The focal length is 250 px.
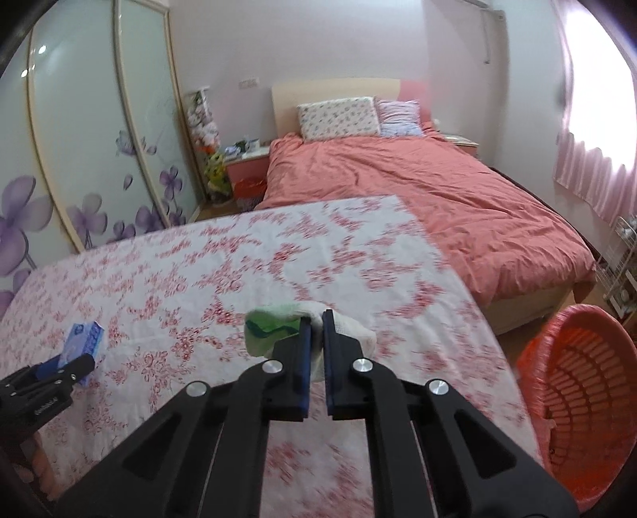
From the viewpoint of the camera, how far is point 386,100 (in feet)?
5.987

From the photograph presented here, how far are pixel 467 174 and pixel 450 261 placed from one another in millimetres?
878

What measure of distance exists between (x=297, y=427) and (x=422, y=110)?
255.7 cm

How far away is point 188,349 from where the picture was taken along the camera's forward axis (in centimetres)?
20.3

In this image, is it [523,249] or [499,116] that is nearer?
[523,249]

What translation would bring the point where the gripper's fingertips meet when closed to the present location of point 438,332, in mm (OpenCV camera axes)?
(107, 28, 64)

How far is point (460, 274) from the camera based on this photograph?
572 mm

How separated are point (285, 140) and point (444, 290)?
6.222 feet

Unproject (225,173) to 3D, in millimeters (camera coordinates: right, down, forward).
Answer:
(-863, -819, 2094)

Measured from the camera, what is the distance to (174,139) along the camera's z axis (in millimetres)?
1701

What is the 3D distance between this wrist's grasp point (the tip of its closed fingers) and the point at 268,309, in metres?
0.029

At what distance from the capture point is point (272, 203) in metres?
1.058

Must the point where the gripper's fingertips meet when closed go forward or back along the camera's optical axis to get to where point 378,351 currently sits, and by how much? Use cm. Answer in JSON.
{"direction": "forward", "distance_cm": 6.0}

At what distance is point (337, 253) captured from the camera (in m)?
0.294

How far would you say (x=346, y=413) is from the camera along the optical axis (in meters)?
0.062

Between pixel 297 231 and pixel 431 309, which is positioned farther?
pixel 297 231

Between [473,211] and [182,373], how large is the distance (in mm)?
1032

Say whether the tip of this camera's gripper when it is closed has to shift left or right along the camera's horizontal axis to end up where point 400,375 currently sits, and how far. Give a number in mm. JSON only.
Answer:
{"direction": "right", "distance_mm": 64}

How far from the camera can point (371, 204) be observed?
384 millimetres

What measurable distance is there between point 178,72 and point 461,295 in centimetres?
265.8

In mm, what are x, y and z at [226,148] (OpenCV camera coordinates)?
(-808, -1004, 1919)

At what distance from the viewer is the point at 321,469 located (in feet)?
0.391

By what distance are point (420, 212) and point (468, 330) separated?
2.434 ft

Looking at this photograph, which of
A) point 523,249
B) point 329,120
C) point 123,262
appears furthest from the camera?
point 329,120

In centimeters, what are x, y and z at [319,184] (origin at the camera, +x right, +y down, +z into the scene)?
(0.9, -35.9, 111.9)

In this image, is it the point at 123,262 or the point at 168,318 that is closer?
the point at 168,318

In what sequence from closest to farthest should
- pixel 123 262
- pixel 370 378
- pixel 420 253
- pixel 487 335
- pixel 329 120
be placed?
pixel 370 378
pixel 487 335
pixel 420 253
pixel 123 262
pixel 329 120
